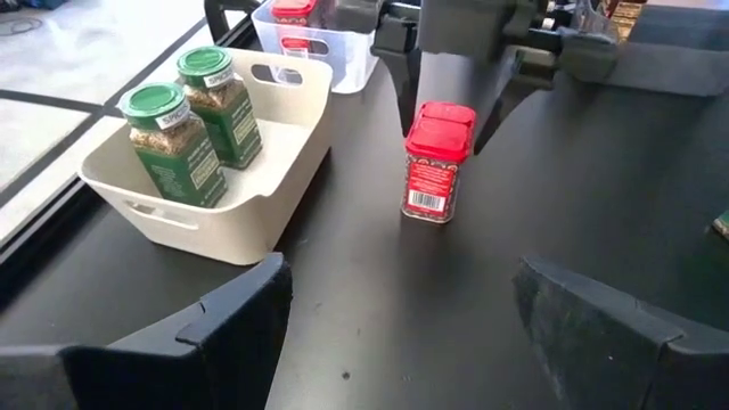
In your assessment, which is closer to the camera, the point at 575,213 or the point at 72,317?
the point at 72,317

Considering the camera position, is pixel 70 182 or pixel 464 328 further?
pixel 70 182

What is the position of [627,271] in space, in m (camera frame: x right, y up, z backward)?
(0.212, -0.052, -0.299)

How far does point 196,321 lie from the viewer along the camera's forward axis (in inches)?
2.57

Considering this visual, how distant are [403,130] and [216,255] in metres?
0.182

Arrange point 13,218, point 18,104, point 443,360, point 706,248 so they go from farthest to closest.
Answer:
point 18,104 → point 13,218 → point 706,248 → point 443,360

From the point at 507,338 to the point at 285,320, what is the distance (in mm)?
217

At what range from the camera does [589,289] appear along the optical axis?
79 millimetres

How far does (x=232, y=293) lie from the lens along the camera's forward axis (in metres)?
0.078

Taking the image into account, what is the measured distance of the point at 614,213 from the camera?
33.8 cm

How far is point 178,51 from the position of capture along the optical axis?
7.433ft

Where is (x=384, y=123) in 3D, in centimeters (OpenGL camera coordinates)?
(1.9, 9.8, -42.6)

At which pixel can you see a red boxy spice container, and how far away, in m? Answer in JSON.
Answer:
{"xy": [433, 160], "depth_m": 0.279}

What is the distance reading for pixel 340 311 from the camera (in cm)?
27.8

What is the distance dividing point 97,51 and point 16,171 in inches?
41.94

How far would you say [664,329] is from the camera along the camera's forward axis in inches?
2.43

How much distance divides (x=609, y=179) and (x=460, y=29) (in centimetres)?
27.3

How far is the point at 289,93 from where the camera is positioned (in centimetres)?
38.5
